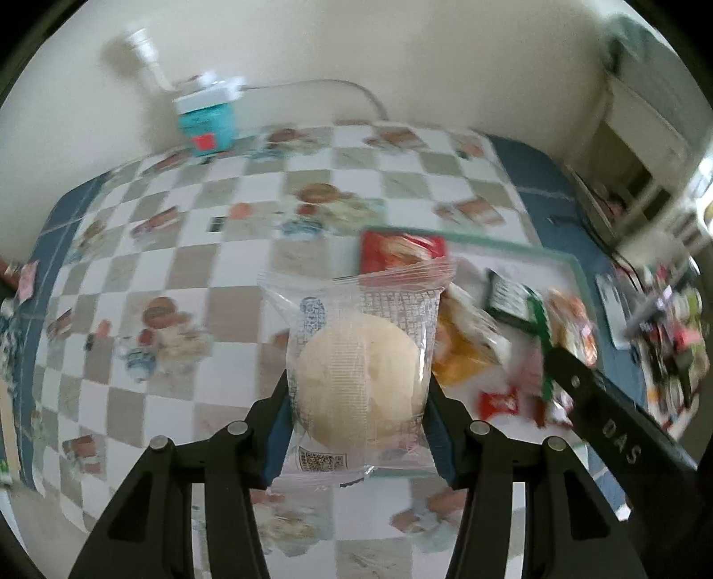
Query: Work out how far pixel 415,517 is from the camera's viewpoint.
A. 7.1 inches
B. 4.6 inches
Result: A. 7.1 inches
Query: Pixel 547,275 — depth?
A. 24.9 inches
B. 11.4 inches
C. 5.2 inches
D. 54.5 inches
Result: B. 11.4 inches
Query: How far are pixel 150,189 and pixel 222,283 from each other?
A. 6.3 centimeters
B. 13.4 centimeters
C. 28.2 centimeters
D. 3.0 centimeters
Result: C. 28.2 centimeters
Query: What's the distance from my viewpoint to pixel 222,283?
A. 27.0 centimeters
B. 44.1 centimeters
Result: A. 27.0 centimeters
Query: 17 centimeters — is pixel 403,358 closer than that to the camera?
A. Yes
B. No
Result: A. Yes
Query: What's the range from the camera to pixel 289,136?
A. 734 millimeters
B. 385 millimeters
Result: B. 385 millimeters
